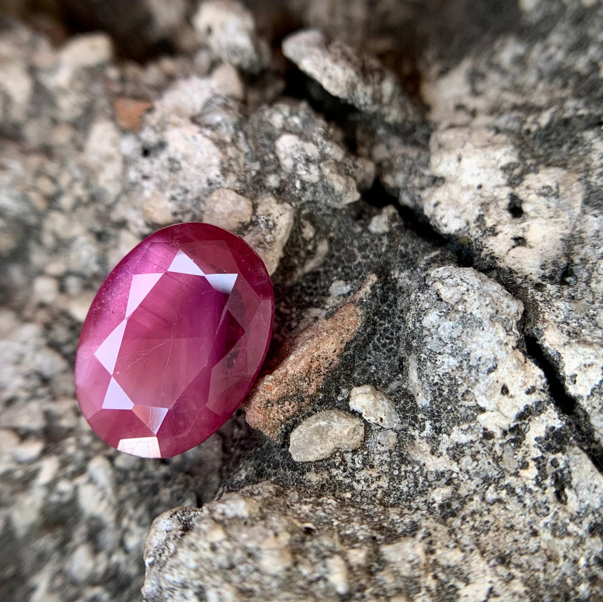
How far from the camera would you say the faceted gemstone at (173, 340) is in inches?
1.3

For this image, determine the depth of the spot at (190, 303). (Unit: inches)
1.3

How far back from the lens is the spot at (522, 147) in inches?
1.4

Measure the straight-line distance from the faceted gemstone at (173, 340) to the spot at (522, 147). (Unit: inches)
0.7

